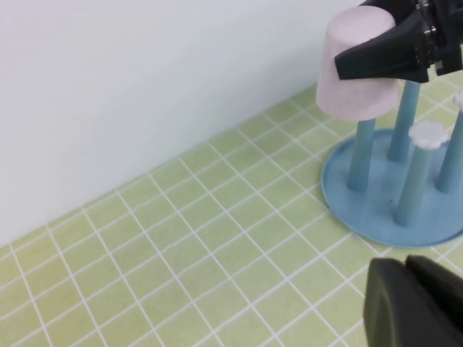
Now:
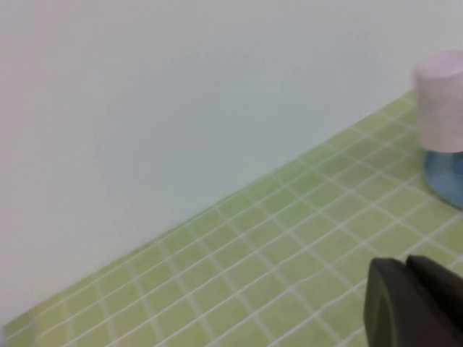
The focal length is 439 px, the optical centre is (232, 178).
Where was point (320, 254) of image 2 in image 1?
[225, 262]
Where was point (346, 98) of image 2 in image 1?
[262, 85]
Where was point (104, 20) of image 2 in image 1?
out of view
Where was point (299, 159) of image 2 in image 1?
[210, 143]
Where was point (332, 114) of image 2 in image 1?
[247, 100]
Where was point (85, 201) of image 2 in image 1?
out of view
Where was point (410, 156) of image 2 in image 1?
[316, 159]
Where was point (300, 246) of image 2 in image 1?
[206, 251]
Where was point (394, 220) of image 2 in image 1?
[295, 231]
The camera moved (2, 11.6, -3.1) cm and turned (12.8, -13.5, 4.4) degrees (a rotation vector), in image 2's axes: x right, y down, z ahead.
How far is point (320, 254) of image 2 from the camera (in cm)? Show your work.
In image 1: (225, 262)
Lens distortion: small
Corrected for the turn = (225, 262) rotated by (-12.8, 13.5, -4.4) degrees = (345, 370)
Shift in y = 370 - 254 = 116 px
Pixels from centre = 370 - 178 = 192 px
Depth = (focal length · move down - pixels from centre · move ahead) / shift = (439 · 11.6 - 192 · (-3.1)) / 116 = (5092.4 - (-595.2)) / 116 = 5687.6 / 116 = 49.0 cm
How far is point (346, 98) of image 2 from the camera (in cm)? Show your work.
In image 1: (262, 85)
Lens distortion: small
Corrected for the turn = (262, 85) rotated by (-12.8, 13.5, -4.4) degrees = (364, 177)
Shift in y = 177 - 98 = 79 px
Pixels from centre = 177 - 178 = -1 px
Depth = (focal length · move down - pixels from centre · move ahead) / shift = (439 · 11.6 - (-1) · (-3.1)) / 79 = (5092.4 - 3.1) / 79 = 5089.3 / 79 = 64.4 cm
